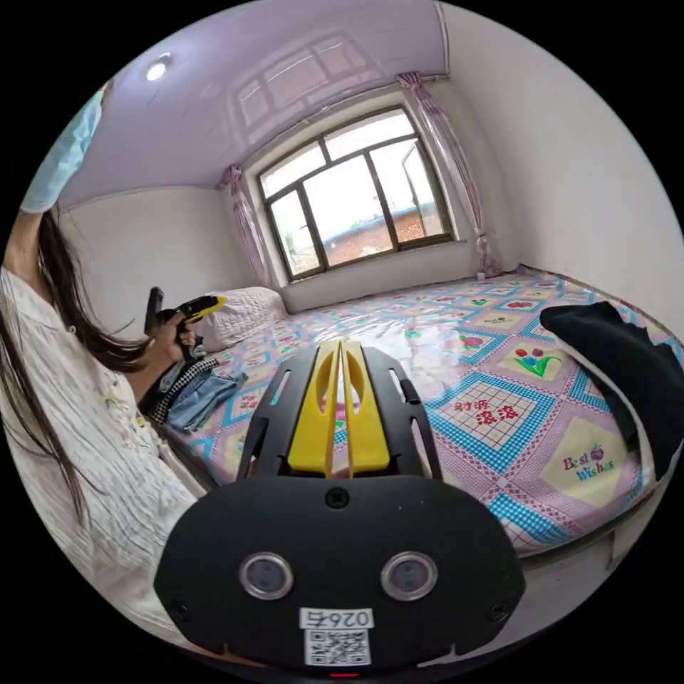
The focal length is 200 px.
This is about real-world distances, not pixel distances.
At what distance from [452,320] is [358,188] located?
2093 millimetres

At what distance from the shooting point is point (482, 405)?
0.409 m

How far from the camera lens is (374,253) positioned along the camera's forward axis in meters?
2.246

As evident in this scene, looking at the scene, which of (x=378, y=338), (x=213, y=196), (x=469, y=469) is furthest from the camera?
(x=213, y=196)

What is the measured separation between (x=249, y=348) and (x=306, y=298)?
1.183 meters

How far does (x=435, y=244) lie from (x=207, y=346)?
277.5 cm

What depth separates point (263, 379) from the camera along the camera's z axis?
955mm

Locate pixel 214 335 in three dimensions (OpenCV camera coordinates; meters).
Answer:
(-1.397, -0.130, 1.925)

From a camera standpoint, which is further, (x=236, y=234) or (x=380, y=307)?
(x=236, y=234)

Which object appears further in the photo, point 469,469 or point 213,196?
point 213,196

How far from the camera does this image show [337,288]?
2.391m

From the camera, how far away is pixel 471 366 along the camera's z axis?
1.854 ft

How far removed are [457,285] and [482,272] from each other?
381mm

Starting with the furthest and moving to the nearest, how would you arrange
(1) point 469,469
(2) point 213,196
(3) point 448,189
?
(2) point 213,196 → (3) point 448,189 → (1) point 469,469

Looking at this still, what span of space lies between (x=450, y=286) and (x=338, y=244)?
148.6 cm

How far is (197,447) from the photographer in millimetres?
558

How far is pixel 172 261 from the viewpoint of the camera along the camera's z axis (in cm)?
184.7

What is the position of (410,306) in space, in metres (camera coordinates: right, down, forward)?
(0.504, -0.307, 1.429)

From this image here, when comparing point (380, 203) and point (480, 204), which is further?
point (380, 203)

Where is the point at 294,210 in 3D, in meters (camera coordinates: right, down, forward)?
(-0.668, -1.915, 2.382)

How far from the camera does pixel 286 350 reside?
4.280ft

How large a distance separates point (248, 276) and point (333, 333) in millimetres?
2201

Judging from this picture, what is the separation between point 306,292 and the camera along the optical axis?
2558mm
